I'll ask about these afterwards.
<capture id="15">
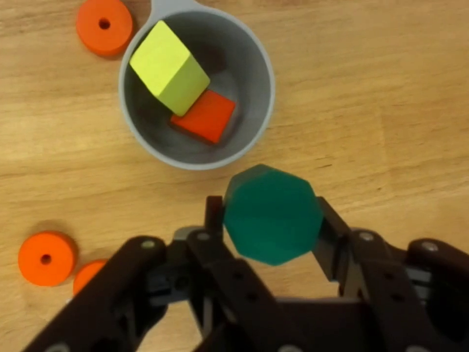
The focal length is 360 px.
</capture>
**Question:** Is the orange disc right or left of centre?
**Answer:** Left

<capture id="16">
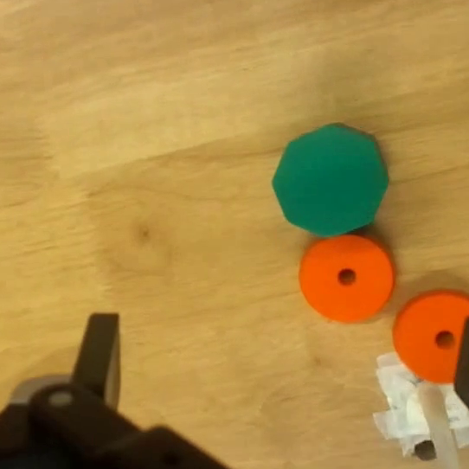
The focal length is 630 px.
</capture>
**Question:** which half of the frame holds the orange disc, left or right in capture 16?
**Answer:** Right

